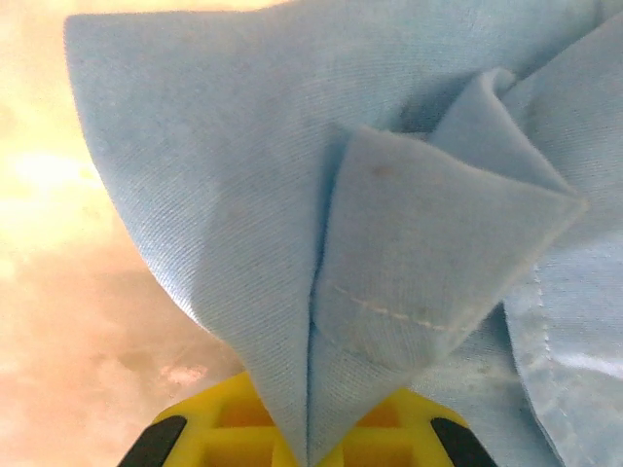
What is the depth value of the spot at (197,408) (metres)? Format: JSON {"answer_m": 0.067}
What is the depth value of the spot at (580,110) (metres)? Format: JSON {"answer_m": 0.089}
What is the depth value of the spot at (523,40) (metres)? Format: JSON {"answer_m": 0.102}
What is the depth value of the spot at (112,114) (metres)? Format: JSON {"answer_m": 0.079}
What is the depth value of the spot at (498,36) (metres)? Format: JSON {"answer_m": 0.100}
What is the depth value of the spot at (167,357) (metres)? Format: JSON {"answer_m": 0.119}
